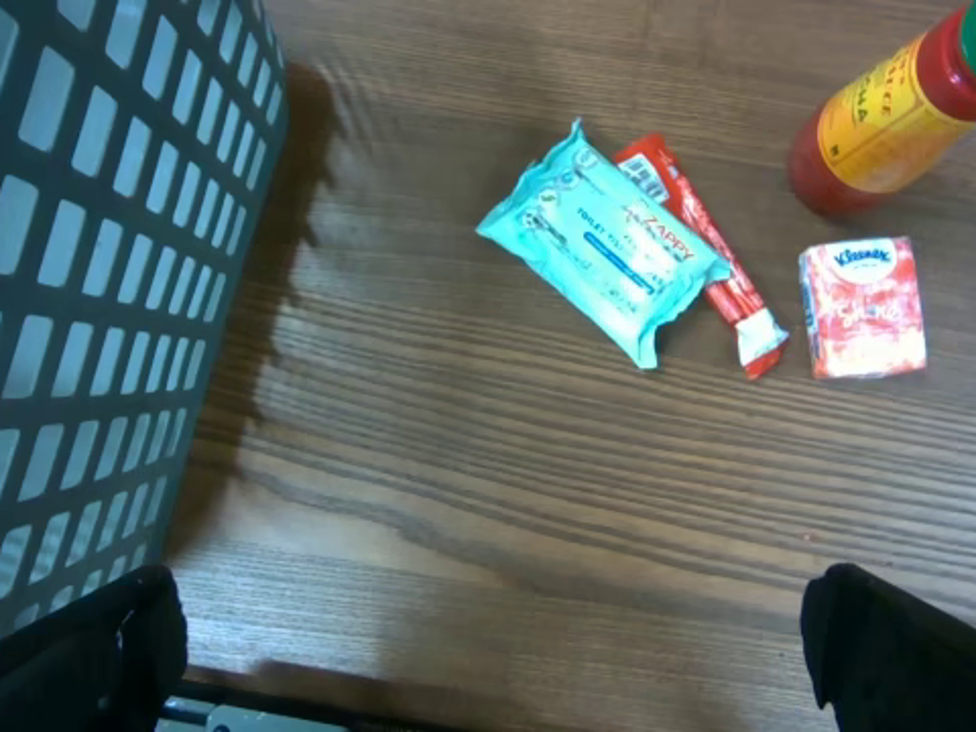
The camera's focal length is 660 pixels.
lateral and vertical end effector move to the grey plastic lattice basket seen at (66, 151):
5 in left, 2 in up
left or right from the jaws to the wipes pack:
Right
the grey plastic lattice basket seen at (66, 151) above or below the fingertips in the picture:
Above
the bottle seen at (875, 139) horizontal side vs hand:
Right
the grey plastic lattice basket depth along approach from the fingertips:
5 in
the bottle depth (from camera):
12 in
